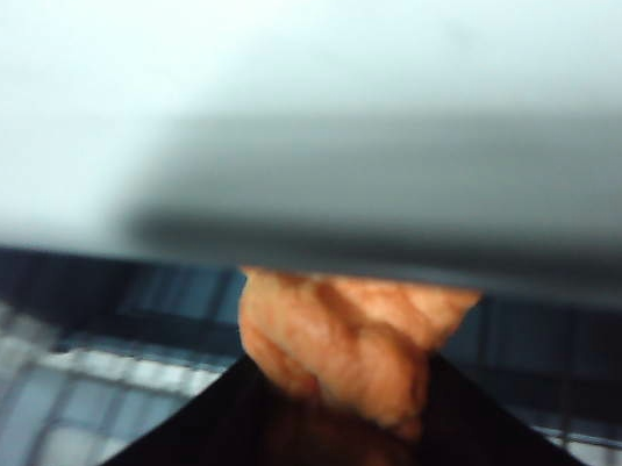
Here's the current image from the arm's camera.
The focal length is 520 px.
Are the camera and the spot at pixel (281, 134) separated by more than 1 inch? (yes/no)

Yes.

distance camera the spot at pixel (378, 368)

Estimated at 0.086 meters.

